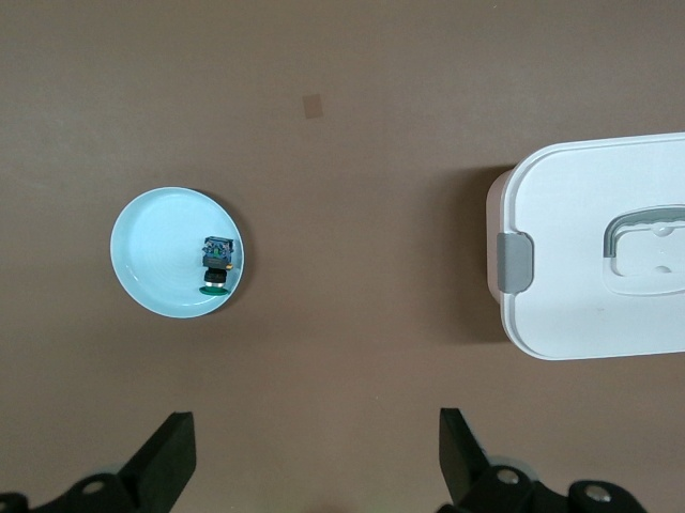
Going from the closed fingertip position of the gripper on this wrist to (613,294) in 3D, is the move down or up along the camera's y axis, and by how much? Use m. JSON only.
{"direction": "up", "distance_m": 0.026}

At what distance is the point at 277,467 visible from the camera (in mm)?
659

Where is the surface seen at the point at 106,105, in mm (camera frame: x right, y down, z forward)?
(-320, -208, 549)

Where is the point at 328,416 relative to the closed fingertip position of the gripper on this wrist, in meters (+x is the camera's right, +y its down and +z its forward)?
(-0.017, 0.178, 0.476)

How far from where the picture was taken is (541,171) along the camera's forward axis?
416mm

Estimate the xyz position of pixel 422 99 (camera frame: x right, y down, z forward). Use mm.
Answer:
(101, -214, 548)

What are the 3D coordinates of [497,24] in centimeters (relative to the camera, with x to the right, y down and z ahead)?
(19.5, -30.6, 53.0)

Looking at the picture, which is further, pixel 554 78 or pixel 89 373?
pixel 89 373

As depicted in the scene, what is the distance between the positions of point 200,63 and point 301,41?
5.31 inches

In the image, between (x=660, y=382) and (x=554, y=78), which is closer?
(x=554, y=78)

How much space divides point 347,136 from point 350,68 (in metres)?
0.086

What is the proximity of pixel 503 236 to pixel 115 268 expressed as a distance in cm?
50.8

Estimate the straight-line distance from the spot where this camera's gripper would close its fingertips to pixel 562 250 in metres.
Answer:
0.365

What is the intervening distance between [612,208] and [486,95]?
225 mm

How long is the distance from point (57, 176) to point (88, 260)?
121 millimetres

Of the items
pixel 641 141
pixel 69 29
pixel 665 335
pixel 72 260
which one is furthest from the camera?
pixel 72 260

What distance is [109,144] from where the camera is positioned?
0.559m

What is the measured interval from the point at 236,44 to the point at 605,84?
489 mm

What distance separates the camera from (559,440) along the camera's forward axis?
649 millimetres

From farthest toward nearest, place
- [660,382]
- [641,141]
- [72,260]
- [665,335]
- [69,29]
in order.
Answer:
[660,382] → [72,260] → [69,29] → [665,335] → [641,141]

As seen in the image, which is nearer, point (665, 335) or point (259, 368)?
point (665, 335)

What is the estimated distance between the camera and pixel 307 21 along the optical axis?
1.736 feet

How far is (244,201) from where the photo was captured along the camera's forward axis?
0.575 m

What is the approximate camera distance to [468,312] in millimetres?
607

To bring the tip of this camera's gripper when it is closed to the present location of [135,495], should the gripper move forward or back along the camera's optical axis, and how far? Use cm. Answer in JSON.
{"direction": "back", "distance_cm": 5.5}

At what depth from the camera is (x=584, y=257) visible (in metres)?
0.433

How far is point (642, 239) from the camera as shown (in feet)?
1.410
